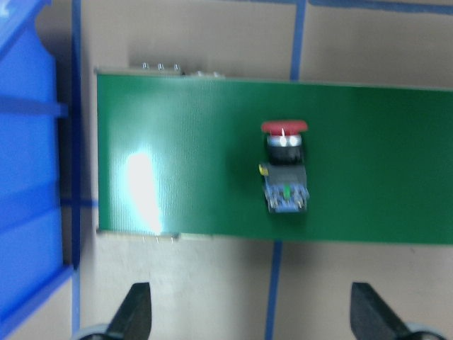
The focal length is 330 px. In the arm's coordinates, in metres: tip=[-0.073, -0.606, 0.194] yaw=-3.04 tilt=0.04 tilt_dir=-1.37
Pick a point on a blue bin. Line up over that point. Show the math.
Blue bin: at (33, 270)
Spot straight below the gripper: (243, 219)
Offset right in the image ≈ -0.211 m
Offset up in the image ≈ -0.049 m
Image right, in the arm's axes = (cos(yaw), sin(yaw)) = (cos(-3.04), sin(-3.04)) = (-0.995, -0.101)
Image up, in the arm's axes = (-sin(yaw), cos(yaw)) = (0.101, -0.995)
Move = offset right × image right + offset up × image up = -0.211 × (-0.995, -0.101) + (-0.049) × (0.101, -0.995) = (0.205, 0.070) m
New position = tip + move = (-0.073, -0.606) + (0.205, 0.070) = (0.132, -0.536) m
Length of the move = √(0.205² + 0.070²) = 0.217 m
Lined up before moving (within 0.02 m)? 0.217 ≥ 0.02, so no
